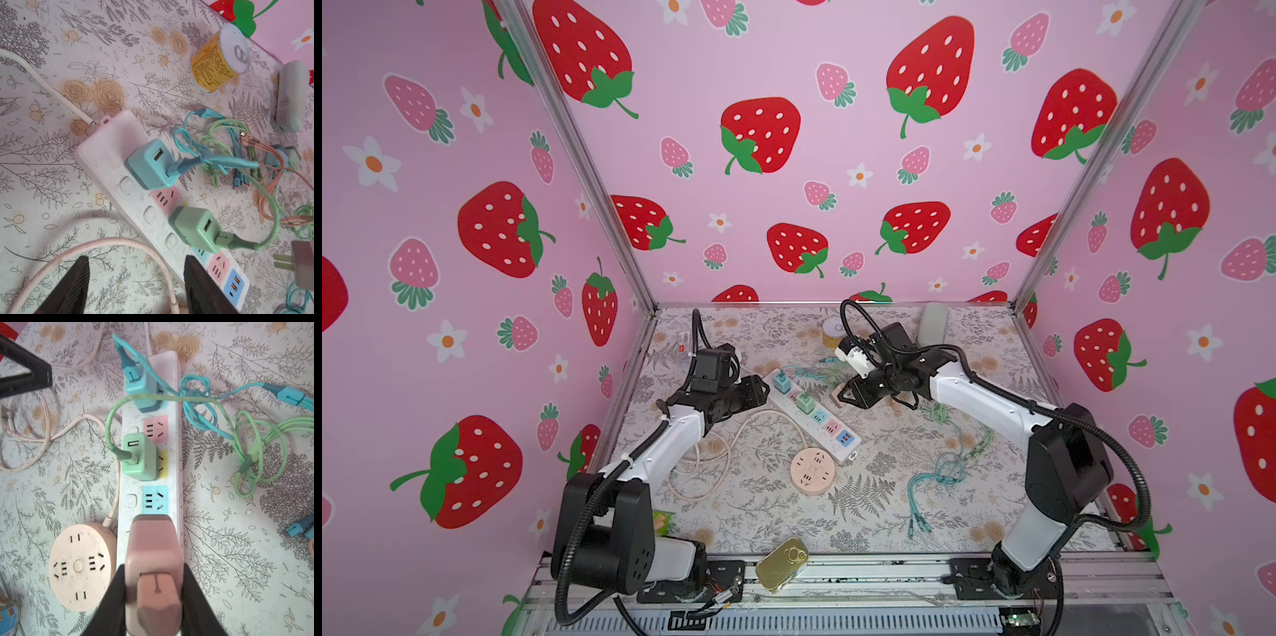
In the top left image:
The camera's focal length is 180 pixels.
how far away is the green charger at (195, 228) from the camera in this shot
(Unit: cm) Digits only.
Answer:
17.2
How far off is the teal charger at (149, 163) from the hand's fingertips, in cm? Digits only.
Answer:
8.0
What's the forward offset of the yellow can at (217, 62) from the fingertips along the tool axis, in cm? Digits only.
Answer:
23.8
which direction should the robot hand go, and how much, to face the yellow can at (217, 62) straight on
(Unit: cm)
Answer:
right by 12.4 and up by 9.8
How far do I shift left or right to line up with the green charger at (195, 228), in cm?
Answer:
right by 5.8
